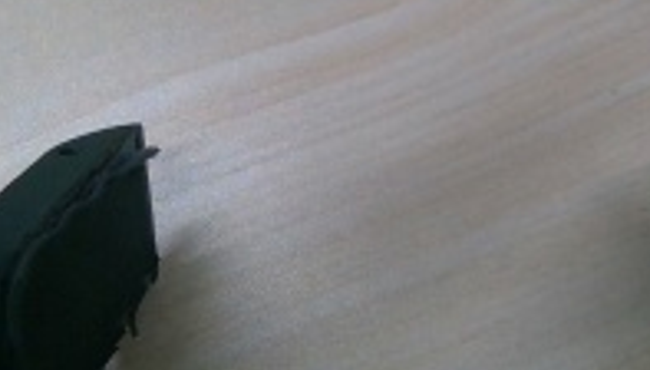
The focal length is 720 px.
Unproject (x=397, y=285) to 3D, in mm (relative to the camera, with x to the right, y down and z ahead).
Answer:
(10, 14, 102)

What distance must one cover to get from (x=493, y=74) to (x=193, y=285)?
0.190 ft

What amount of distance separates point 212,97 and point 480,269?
50 mm

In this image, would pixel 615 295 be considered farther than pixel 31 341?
Yes

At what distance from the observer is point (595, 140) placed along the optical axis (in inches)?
4.34

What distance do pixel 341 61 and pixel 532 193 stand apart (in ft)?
0.124

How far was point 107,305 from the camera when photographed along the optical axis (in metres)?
0.079

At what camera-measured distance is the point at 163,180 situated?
0.111 m

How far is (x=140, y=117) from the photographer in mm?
116

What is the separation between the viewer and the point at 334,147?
11.2 cm

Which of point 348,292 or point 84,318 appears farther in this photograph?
point 348,292

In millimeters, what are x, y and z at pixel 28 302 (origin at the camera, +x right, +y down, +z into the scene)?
(-25, 10, 64)

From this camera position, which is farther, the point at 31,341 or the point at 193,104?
the point at 193,104

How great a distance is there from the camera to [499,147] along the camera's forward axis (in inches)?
4.35

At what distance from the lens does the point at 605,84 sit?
114 mm

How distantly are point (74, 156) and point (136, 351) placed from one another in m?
0.032

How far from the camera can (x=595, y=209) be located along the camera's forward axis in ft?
0.346

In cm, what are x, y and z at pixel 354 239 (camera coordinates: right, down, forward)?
(0.5, 0.8, 10.5)

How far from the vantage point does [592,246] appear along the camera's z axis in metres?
0.103

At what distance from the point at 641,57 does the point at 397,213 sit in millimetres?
50

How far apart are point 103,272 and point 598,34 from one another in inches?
3.47
